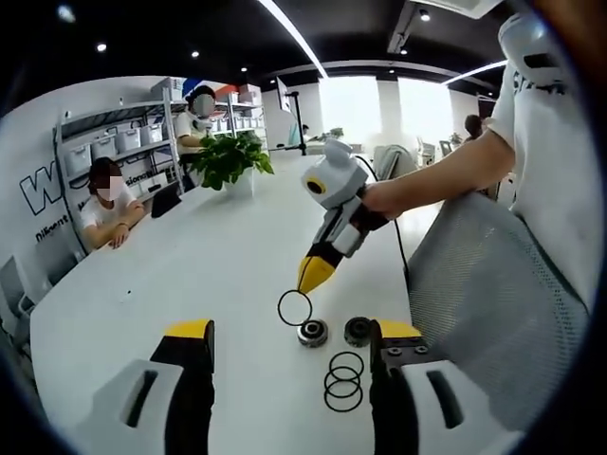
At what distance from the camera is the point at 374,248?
0.422 m

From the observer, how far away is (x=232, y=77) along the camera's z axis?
11.413 ft

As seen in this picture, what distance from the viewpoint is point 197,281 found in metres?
0.380

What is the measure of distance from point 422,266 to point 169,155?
3261mm

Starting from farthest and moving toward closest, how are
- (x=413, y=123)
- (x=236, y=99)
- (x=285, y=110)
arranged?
(x=413, y=123) → (x=236, y=99) → (x=285, y=110)

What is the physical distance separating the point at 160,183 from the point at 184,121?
136.8 cm

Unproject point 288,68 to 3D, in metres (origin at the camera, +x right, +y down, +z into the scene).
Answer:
(-0.265, -4.144, 3.895)

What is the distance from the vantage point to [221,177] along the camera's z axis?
0.787 metres

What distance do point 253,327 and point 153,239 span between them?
578 mm

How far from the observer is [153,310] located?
299 millimetres

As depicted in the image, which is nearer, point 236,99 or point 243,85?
point 236,99

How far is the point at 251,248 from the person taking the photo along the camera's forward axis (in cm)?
47.6

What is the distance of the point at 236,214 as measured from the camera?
2.278 feet

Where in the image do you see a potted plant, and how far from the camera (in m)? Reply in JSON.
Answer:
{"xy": [227, 156], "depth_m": 0.747}

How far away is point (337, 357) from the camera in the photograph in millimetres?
217

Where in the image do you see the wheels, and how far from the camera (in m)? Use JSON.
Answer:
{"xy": [312, 333], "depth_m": 0.237}

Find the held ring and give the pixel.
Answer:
[294, 307]

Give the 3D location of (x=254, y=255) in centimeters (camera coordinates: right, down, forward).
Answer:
(-10.2, 5.8, 44.9)

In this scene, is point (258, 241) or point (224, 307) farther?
point (258, 241)

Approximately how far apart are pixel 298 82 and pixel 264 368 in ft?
20.920
